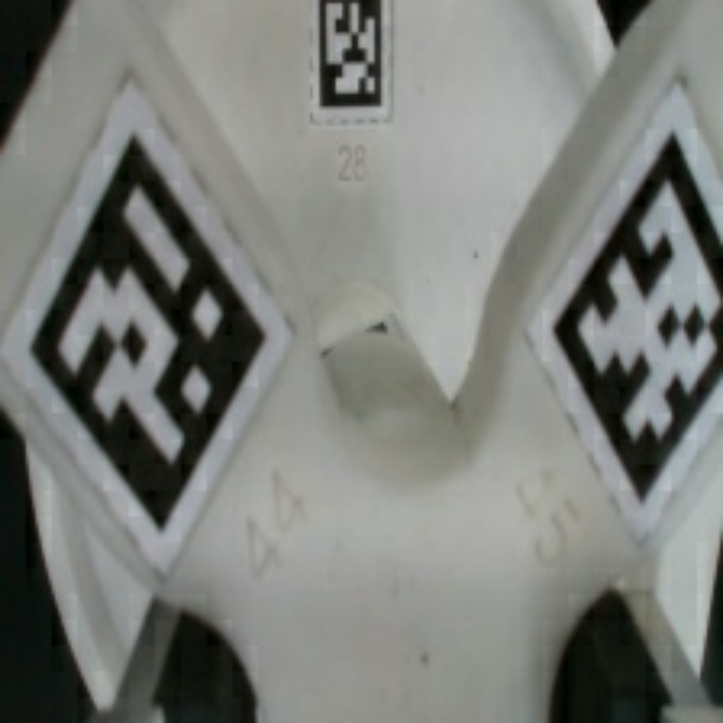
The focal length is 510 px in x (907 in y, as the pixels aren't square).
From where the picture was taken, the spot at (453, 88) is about 16.8 cm away.
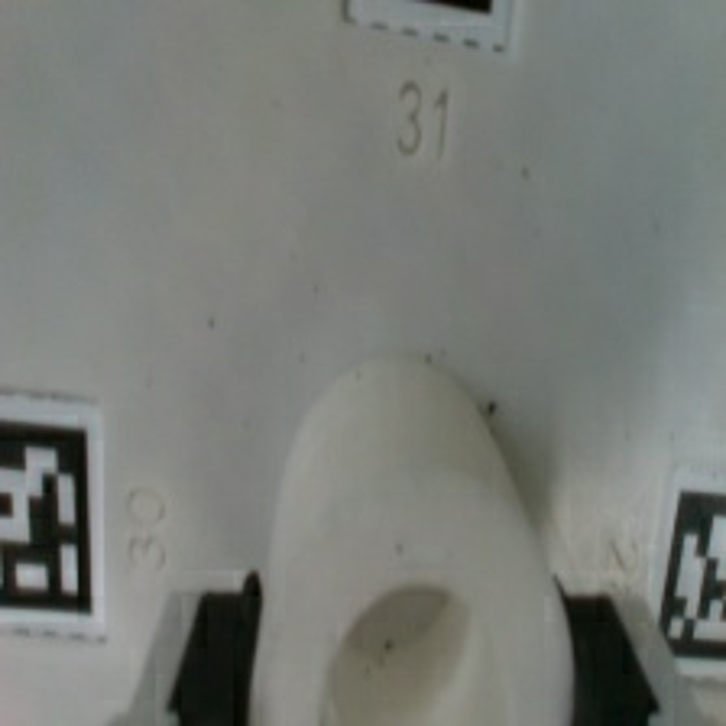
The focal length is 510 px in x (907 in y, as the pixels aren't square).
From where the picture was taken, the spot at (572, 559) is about 9.8 cm away.
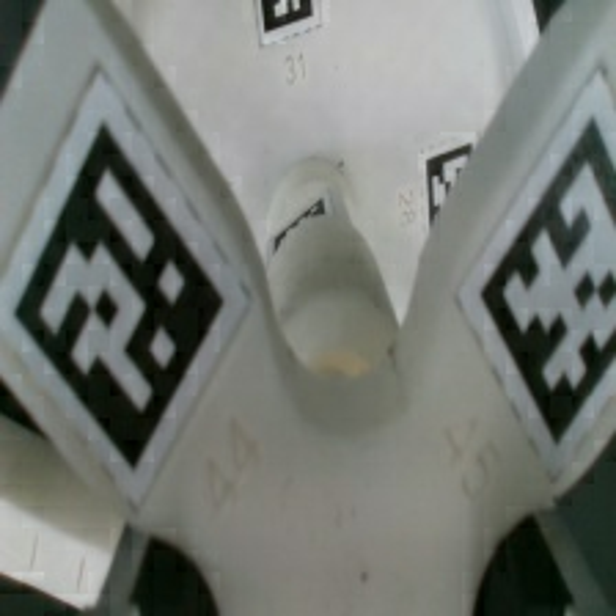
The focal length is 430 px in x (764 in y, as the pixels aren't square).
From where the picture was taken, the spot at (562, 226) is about 6.1 cm away.
